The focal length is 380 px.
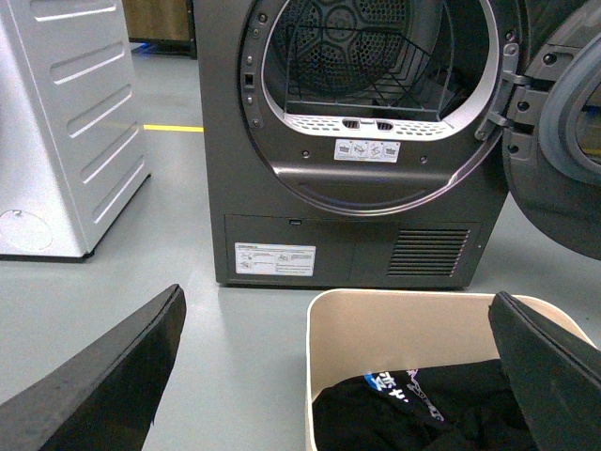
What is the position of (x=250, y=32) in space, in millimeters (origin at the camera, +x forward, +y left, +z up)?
(577, 77, 307)

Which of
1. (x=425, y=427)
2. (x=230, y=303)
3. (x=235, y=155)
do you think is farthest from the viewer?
(x=230, y=303)

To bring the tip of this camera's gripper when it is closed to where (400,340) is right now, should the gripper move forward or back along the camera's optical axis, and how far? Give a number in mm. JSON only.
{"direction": "forward", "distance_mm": 485}

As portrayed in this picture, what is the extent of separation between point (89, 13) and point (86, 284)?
0.638 metres

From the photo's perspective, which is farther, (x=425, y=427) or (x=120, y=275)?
(x=120, y=275)

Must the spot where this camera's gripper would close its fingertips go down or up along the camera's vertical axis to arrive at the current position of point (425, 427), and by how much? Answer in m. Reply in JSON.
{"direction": "down", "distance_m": 0.270}

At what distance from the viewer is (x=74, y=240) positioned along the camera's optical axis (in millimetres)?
886

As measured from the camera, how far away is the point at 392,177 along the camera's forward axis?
0.717 metres

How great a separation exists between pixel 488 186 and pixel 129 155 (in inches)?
39.77

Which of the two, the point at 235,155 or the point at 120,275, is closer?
the point at 235,155

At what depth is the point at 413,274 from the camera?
853 millimetres

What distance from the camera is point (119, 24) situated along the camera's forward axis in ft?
3.384

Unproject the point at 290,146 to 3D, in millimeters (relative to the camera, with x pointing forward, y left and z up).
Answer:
(685, 17, 155)

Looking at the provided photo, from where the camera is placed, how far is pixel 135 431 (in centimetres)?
7.7

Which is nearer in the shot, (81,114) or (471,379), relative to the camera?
(471,379)

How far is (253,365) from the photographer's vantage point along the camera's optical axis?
68.8cm

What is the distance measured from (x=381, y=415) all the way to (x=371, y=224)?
0.363 meters

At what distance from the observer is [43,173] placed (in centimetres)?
78.8

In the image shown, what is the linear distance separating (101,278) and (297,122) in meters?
0.585

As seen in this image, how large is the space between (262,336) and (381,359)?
25.3 centimetres

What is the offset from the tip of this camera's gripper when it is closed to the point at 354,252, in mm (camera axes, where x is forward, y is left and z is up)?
(708, -107, -28)

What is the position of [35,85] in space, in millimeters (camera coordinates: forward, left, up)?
(710, 507, 279)

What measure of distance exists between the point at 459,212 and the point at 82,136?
87.1 cm

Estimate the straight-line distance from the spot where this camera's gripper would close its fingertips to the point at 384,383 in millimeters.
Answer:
565

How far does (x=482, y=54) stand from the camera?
2.223 ft

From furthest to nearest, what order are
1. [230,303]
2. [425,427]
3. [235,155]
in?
[230,303], [235,155], [425,427]

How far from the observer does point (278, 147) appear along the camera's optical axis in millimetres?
684
